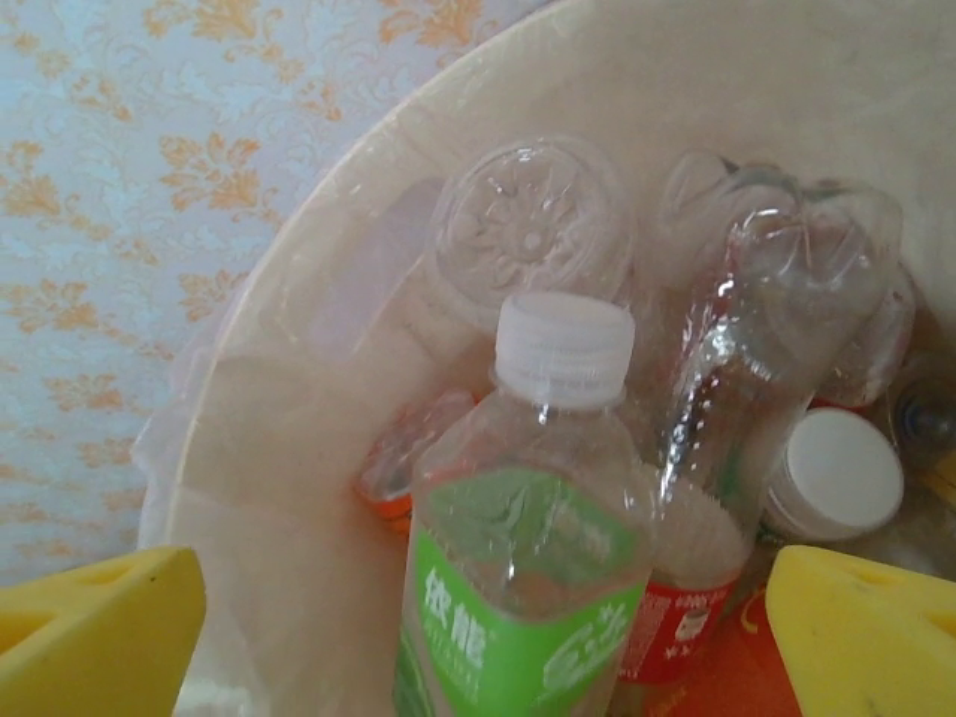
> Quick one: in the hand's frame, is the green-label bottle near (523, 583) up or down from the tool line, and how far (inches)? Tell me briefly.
Go 1.4 in down.
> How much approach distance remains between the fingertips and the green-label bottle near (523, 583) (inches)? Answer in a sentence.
In the gripper's forward direction, the gap from the tips to the green-label bottle near (523, 583) measures 1.2 in.
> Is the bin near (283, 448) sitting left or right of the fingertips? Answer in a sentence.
To line up with the bin near (283, 448), the gripper must shift left.
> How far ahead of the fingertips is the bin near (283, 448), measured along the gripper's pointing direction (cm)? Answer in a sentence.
Along where the gripper points, the separation between its tips and the bin near (283, 448) is 11.0 cm.
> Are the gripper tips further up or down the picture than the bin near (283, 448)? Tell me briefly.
In the picture, the gripper tips appear further down.
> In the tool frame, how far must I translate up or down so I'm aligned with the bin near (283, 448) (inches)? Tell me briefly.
It's 2.1 in down.
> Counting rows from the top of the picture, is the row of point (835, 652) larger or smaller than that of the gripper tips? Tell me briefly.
The row number is larger for point (835, 652).
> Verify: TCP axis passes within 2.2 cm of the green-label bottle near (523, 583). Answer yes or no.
No
